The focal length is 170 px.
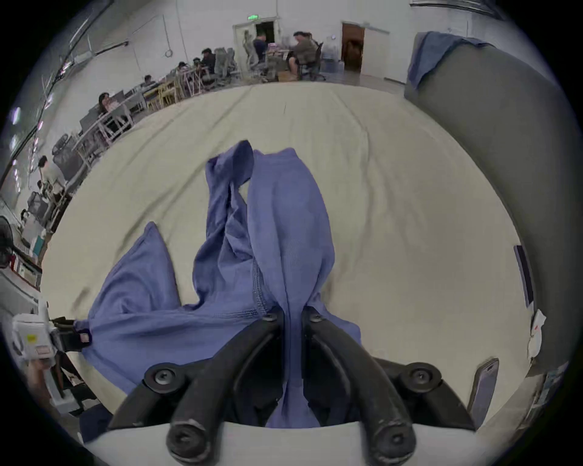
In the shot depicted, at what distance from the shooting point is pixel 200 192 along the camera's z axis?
0.926ft

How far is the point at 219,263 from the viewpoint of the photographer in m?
0.22

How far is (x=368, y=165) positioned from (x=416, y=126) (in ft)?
1.35

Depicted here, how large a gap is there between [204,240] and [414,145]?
0.55m

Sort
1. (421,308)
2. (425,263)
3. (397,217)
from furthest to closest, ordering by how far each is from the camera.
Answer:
(397,217)
(425,263)
(421,308)

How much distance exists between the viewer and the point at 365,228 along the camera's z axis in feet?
0.75

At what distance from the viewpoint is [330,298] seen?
184mm

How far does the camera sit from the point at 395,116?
476mm

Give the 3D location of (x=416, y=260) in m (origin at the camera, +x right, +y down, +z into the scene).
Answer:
(0.175, 0.038, 0.199)

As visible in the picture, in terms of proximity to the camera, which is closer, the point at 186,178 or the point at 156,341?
the point at 156,341

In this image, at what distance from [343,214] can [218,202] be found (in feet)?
0.63

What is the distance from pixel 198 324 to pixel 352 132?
1.663ft

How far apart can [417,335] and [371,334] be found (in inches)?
2.55

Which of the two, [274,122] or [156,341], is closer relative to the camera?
[156,341]

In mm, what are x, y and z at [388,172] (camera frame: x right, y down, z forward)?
(192, -121, 294)

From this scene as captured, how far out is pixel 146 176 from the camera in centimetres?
33.8

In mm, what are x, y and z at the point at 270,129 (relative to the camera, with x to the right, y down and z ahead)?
(-53, -267, 392)

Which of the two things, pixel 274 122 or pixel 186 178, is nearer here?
pixel 186 178

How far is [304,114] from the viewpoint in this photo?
1.450 feet

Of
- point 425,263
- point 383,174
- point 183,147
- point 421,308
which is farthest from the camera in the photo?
point 183,147

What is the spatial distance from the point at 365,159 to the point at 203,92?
5056mm

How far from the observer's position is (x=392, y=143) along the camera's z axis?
35.6 cm

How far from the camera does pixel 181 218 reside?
25.5 cm
